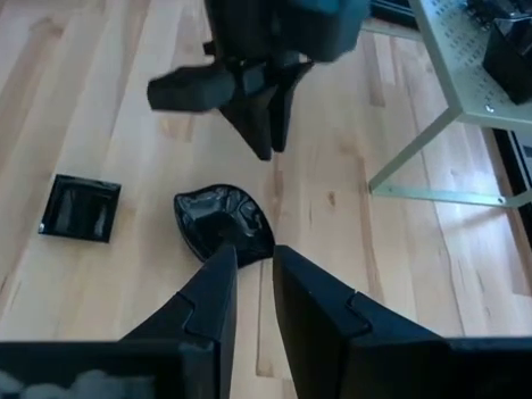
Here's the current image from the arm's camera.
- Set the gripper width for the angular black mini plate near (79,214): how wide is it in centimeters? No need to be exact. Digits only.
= 6
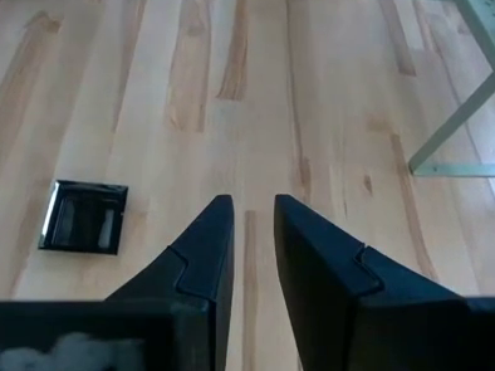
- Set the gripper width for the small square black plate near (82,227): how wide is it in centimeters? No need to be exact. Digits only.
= 6
